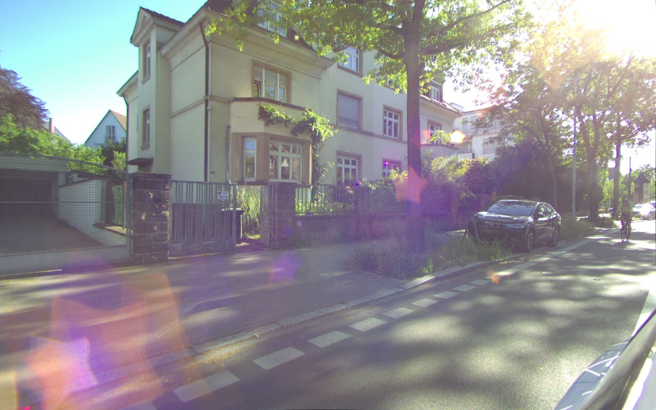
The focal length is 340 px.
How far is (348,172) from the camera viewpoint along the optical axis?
756 inches

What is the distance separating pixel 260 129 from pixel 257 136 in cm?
29

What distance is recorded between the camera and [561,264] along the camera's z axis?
27.5 ft

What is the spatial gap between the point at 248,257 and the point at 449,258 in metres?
4.67

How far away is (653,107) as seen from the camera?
29313 mm

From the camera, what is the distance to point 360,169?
1924cm

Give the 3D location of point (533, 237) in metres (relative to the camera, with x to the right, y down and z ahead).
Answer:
(6.73, 1.12, 10.87)

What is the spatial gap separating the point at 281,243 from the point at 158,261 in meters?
3.17

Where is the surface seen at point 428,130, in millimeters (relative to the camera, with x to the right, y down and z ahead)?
(7390, -4804, 23981)

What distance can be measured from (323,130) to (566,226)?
11.4m

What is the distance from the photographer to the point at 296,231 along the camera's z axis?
9.63 meters

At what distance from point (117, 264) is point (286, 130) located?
8.74 m

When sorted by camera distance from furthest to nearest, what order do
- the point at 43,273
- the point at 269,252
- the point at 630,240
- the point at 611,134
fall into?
the point at 611,134 > the point at 630,240 > the point at 269,252 > the point at 43,273

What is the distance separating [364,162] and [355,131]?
1.83 metres

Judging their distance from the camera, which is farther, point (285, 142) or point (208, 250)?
point (285, 142)

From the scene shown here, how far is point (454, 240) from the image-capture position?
10.0 m

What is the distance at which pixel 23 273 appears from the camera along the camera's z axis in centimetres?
588

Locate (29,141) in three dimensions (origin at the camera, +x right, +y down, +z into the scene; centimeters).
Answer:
(-2161, -420, 2492)

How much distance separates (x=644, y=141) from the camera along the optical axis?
101ft

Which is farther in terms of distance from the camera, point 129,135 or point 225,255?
point 129,135

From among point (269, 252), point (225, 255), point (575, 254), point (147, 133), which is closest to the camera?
point (225, 255)

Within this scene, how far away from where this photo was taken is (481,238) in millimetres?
10181

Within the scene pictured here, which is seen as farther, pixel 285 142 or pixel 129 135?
pixel 129 135
